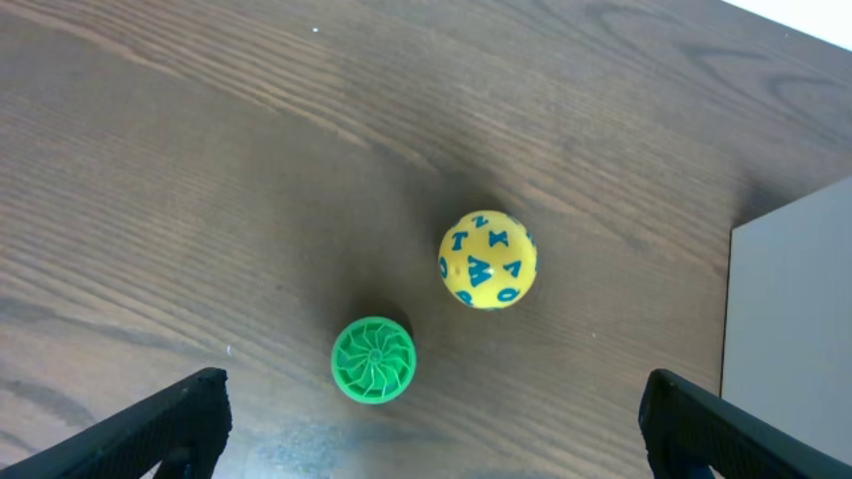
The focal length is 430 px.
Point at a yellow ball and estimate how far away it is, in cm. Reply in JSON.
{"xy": [489, 252], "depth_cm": 25.8}
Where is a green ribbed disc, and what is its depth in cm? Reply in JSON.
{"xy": [374, 354], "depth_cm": 26.1}
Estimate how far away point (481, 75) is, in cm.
38.9
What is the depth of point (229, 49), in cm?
35.4
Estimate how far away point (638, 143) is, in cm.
39.2
